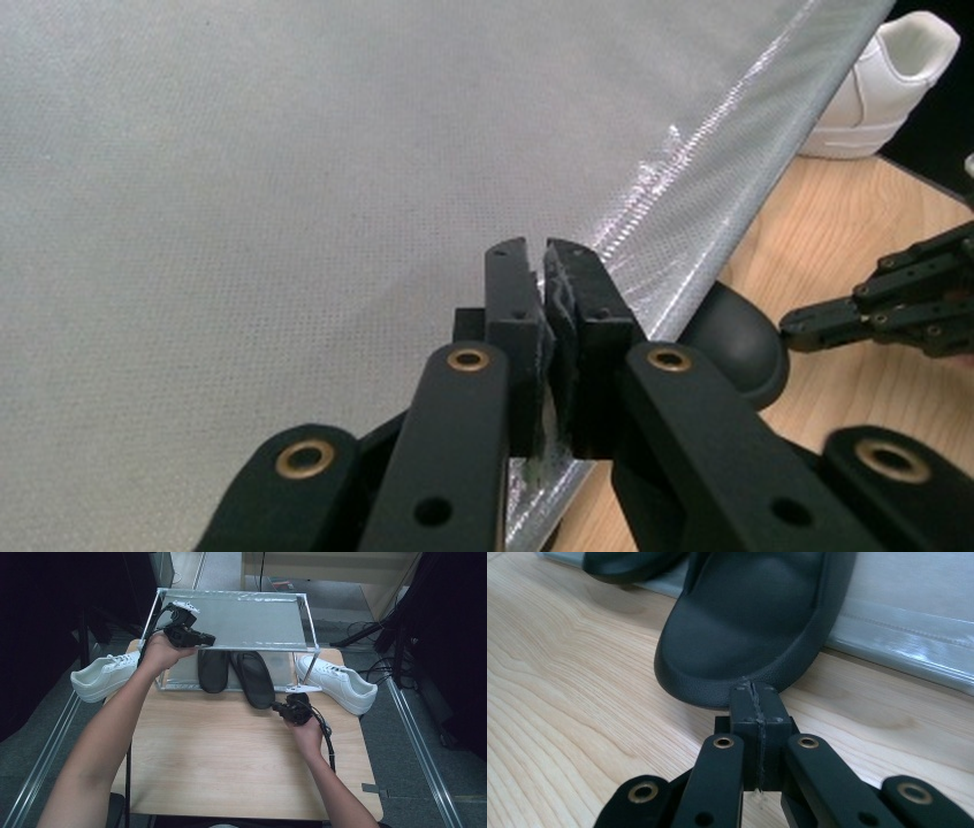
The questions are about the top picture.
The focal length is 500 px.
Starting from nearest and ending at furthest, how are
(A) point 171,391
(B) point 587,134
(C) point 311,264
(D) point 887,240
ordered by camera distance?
(A) point 171,391 → (C) point 311,264 → (B) point 587,134 → (D) point 887,240

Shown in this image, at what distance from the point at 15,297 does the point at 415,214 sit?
0.345 feet

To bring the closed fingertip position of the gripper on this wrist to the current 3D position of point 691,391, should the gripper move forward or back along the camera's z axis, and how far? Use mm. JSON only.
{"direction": "back", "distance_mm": 48}

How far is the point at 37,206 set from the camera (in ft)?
0.479

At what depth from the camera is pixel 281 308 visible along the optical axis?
0.138 m

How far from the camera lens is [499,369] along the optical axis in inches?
2.84

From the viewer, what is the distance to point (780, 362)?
29.0cm

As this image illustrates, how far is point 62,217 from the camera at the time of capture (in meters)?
0.146

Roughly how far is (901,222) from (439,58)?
432mm

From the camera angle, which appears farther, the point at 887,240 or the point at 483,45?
the point at 887,240

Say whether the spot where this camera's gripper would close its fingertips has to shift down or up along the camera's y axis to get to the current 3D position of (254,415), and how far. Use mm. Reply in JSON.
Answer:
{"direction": "down", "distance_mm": 26}

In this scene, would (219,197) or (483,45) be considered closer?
(219,197)

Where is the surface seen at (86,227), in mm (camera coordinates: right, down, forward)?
(-118, -15, 146)

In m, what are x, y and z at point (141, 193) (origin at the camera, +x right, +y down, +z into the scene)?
(-0.106, -0.025, 0.151)

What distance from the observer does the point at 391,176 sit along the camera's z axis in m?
0.164

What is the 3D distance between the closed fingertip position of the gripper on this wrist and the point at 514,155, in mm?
75

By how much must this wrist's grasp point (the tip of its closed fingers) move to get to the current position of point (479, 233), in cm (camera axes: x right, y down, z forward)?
(-1.2, -2.1, 4.5)

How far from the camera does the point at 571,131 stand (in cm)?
17.5

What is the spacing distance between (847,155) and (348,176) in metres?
0.461

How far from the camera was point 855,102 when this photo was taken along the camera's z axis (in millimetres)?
385

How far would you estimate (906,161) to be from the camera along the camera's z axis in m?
0.507

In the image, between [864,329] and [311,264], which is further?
[864,329]

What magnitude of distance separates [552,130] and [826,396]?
0.279m

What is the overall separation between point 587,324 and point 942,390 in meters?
0.396

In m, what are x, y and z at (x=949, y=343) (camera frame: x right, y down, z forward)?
(0.234, 0.034, 0.250)

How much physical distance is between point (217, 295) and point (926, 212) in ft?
1.757

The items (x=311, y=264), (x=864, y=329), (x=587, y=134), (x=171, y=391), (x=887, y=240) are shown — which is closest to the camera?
(x=171, y=391)
